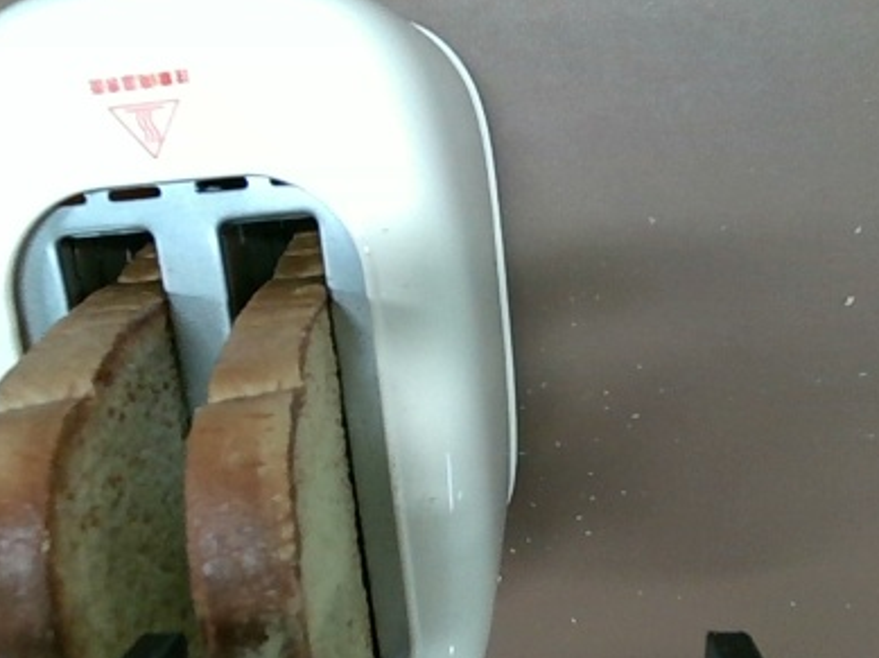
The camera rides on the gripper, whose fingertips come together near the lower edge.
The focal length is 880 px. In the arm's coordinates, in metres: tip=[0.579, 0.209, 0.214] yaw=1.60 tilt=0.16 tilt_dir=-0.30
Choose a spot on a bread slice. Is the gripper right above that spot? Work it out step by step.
Bread slice: pixel (279, 586)
Spot straight below the gripper: (480, 482)
Offset right in the image ≈ -0.027 m
Offset up in the image ≈ 0.019 m (measured parallel to the ground, though from here the point appears below the landing spot)
Image right, in the arm's axes = (cos(yaw), sin(yaw)) = (cos(1.60), sin(1.60)) = (-0.029, 1.000)
Image up, in the arm's axes = (-sin(yaw), cos(yaw)) = (-1.000, -0.029)
Move = offset right × image right + offset up × image up = -0.027 × (-0.029, 1.000) + 0.019 × (-1.000, -0.029) = (-0.018, -0.028) m
New position = tip + move = (0.579, 0.209) + (-0.018, -0.028) = (0.561, 0.181) m
Length of the move = √((-0.018)² + (-0.028)²) = 0.033 m
Lined up (within 0.02 m)? 0.033 ≥ 0.02, so no
